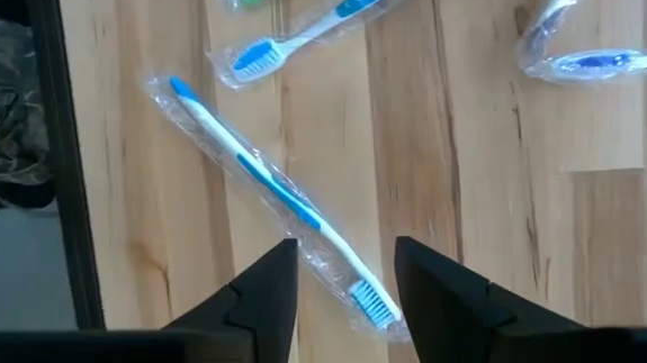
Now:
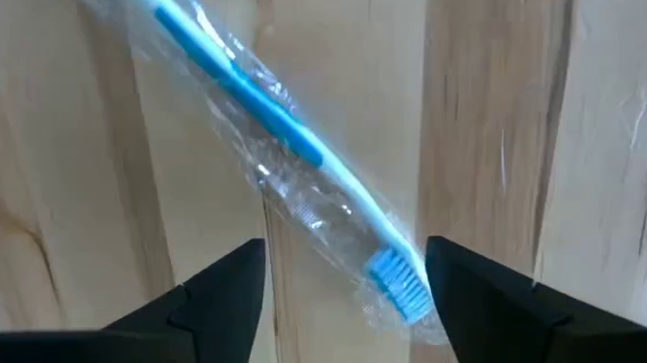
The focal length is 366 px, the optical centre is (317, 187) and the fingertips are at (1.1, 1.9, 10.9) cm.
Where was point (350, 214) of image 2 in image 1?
[339, 259]
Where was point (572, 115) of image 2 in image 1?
[467, 196]
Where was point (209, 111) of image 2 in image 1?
[261, 201]
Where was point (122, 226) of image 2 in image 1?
[210, 267]
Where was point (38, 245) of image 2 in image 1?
[164, 277]
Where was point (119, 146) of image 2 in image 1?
[213, 221]
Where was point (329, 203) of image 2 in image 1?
[327, 252]
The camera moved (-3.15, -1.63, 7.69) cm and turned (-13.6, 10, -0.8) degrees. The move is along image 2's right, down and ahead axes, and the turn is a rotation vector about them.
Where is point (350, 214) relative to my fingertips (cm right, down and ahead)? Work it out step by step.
Same point in image 1: (339, 259)
Lens distortion: small
Without the rotation = (339, 259) rotated by (13.6, -10, 0.8) degrees = (274, 171)
Parallax in x = 274 - 350 = -76 px
Pixels from centre = 274 - 317 = -43 px
Depth = (focal length · move right - pixels from centre · move ahead) / parallax = (366 · (-3.15) - (-43) · 7.69) / (-76) = (-1152.9 - (-330.67)) / (-76) = -822.23 / (-76) = 10.8 cm
Right of the camera = (x - centre x) · depth / focal length = (350 - 317) · 10.8 / 366 = 1.0 cm
Down from the camera = (y - centre y) · depth / focal length = (214 - 187) · 10.8 / 366 = 0.8 cm
From the fingertips = (right, down, depth) - fingertips = (1.0, 0.8, 10.8) - (1.1, 1.9, 10.9) = (-0.1, -1.1, -0.1) cm
Between the fingers? maybe
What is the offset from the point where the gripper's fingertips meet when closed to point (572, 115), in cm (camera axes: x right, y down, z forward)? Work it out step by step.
Same point in image 1: (467, 196)
Lens distortion: small
Without the rotation = (467, 196) rotated by (13.6, -10, 0.8) degrees = (399, 111)
Parallax in x = 399 - 572 = -173 px
Pixels from centre = 399 - 317 = 82 px
Depth = (focal length · move right - pixels from centre · move ahead) / parallax = (366 · (-3.15) - 82 · 7.69) / (-173) = (-1152.9 - 630.58) / (-173) = -1783.48 / (-173) = 10.3 cm
Right of the camera = (x - centre x) · depth / focal length = (572 - 317) · 10.3 / 366 = 7.2 cm
Down from the camera = (y - centre y) · depth / focal length = (115 - 187) · 10.3 / 366 = -2.0 cm
From the fingertips = (right, down, depth) - fingertips = (7.2, -2.0, 10.3) - (1.1, 1.9, 10.9) = (6.1, -3.9, -0.6) cm
Between the fingers? no
